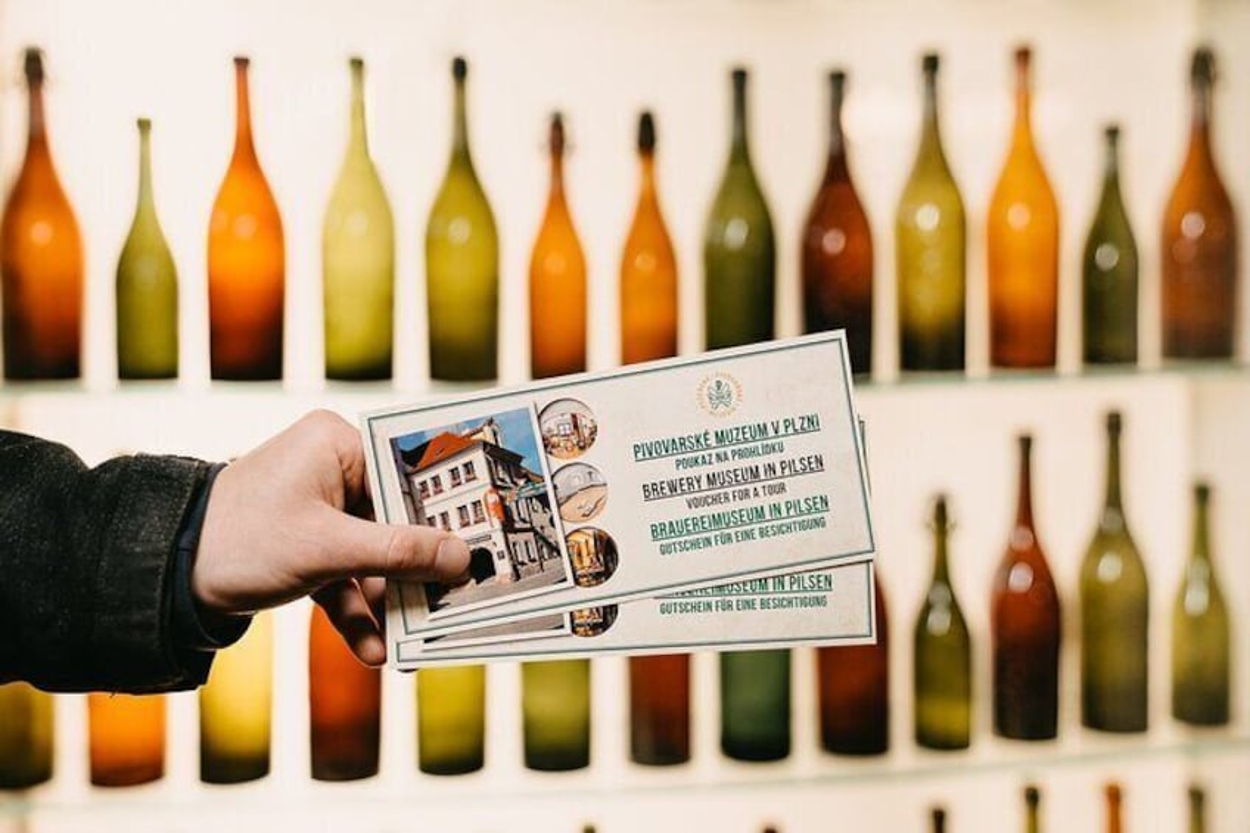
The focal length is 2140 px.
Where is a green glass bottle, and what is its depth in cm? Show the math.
Pixel: (462, 264)
Edges: (459, 58), (465, 379)
Apparent size = √((465 − 459)² + (379 − 58)²) = 321 px
Actual size ≈ 29.1 cm
Depth = focal length × actual size ÷ apparent size = 2140 × 29.1 ÷ 321 = 194.0 cm
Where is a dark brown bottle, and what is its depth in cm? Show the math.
Pixel: (1199, 242)
Edges: (1199, 357), (1205, 47)
Apparent size = √((1205 − 1199)² + (357 − 47)²) = 310 px
Actual size ≈ 29.3 cm
Depth = focal length × actual size ÷ apparent size = 2140 × 29.3 ÷ 310 = 202.3 cm
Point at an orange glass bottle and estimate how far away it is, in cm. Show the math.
Pixel: (243, 258)
Edges: (243, 58), (246, 376)
Apparent size = √((246 − 243)² + (376 − 58)²) = 318 px
Actual size ≈ 28.1 cm
Depth = focal length × actual size ÷ apparent size = 2140 × 28.1 ÷ 318 = 189.1 cm
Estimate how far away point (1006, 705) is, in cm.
196.9
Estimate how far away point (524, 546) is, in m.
1.40
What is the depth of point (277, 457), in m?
1.37
